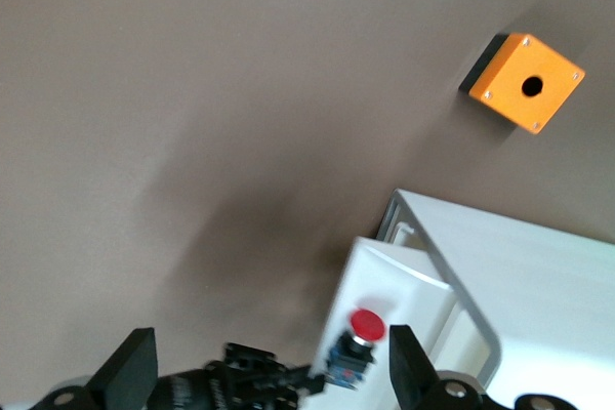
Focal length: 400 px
Input: Determine the left-right offset of the small orange cube box @ x=520, y=77 from the fingertips. I need it in cm.
Output: 23.3 centimeters right
Input: Do the fingers need to come up or go down in the wrist cam's view to aim at the small orange cube box @ x=520, y=77?
Output: Up
Input: In gripper-forward terms, how far away is the small orange cube box @ x=520, y=77 from the tips, in cm?
Output: 24.3 centimeters
